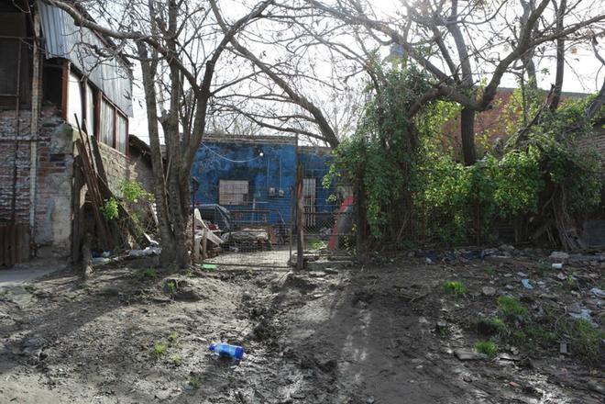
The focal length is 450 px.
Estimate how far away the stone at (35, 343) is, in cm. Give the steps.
Endpoints: (24, 343), (47, 341)
Actual size ≈ 26.3 cm
Apparent size = √((47 − 24)² + (343 − 341)²) = 23 px
Depth = focal length × actual size / apparent size = 450 × 26.3 / 23 = 514.6 cm
